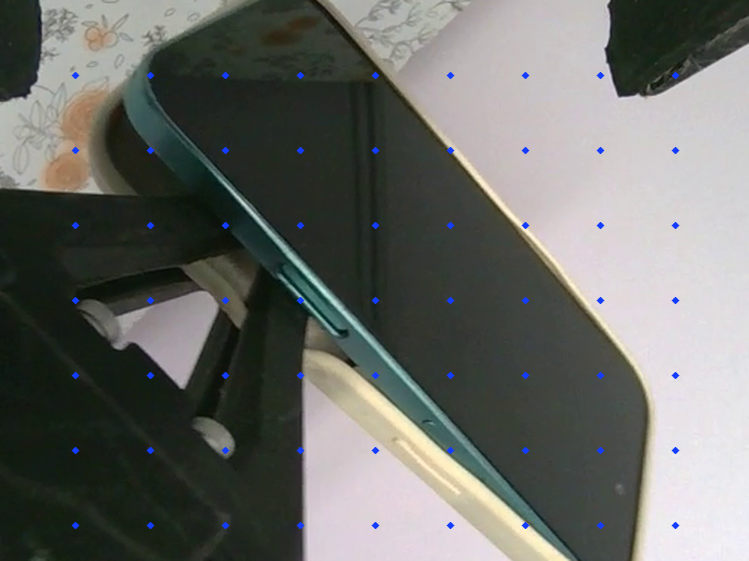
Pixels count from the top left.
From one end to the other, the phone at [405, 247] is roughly 14.6 centimetres.
